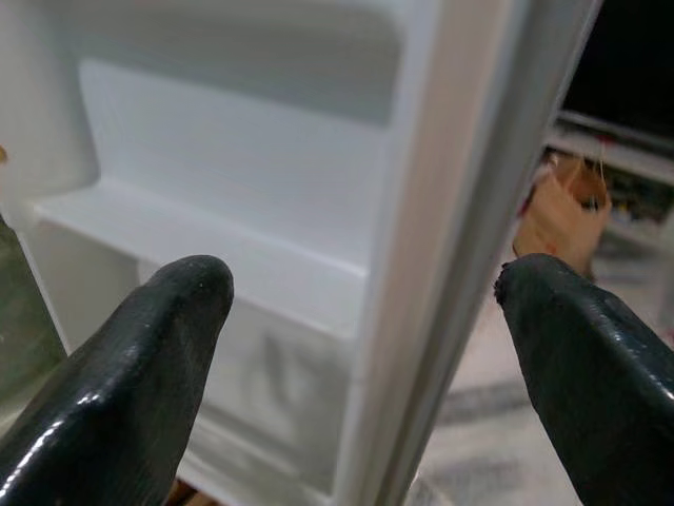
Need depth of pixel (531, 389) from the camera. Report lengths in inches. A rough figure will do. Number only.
4
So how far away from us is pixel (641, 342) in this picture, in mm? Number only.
65
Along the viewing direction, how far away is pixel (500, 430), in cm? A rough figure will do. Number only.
89
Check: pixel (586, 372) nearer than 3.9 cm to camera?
no
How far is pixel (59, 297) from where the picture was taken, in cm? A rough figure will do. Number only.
45
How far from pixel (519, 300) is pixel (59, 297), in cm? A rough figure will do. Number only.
49
